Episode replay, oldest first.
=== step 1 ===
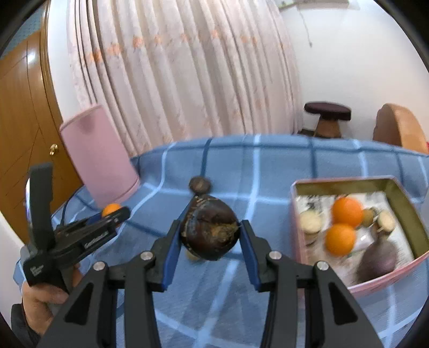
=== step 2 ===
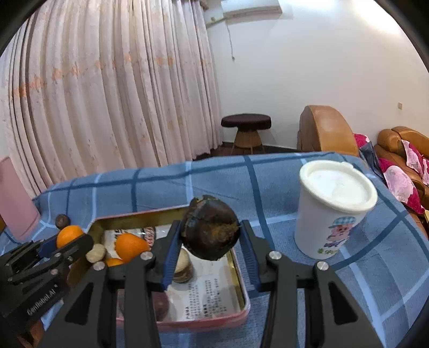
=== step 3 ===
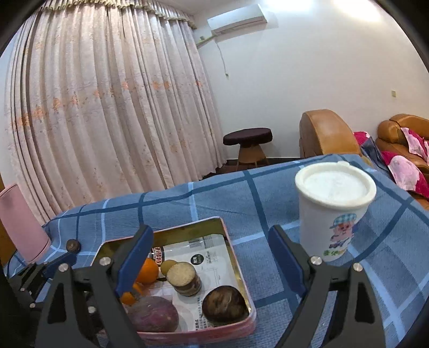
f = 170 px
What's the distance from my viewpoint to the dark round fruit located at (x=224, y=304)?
About 11.9 centimeters
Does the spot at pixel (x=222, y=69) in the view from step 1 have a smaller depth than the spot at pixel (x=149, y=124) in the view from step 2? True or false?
True
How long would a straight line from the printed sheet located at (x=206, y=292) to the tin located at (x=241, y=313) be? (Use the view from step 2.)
About 6.7 centimeters
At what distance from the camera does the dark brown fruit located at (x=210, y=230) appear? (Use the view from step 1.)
About 9.8 centimeters
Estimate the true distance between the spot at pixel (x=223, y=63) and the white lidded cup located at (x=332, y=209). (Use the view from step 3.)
About 253.0 centimeters
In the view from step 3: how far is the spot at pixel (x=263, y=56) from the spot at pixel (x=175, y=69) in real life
About 119.2 centimeters
